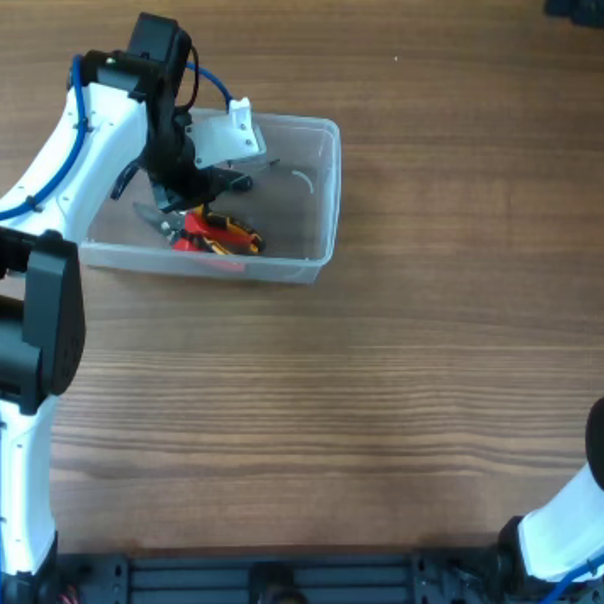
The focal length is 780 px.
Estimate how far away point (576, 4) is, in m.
0.600
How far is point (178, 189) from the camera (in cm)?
81.9
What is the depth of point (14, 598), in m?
0.677
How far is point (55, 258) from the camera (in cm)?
50.8
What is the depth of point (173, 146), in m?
0.771
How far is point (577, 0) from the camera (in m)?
0.599
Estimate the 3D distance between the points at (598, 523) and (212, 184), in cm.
47.7
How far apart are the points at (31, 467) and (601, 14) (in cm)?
56.9
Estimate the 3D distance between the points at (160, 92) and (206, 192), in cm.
16.0
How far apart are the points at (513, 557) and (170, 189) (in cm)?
49.1
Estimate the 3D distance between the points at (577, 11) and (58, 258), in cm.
44.0
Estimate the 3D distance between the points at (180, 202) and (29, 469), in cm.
32.7
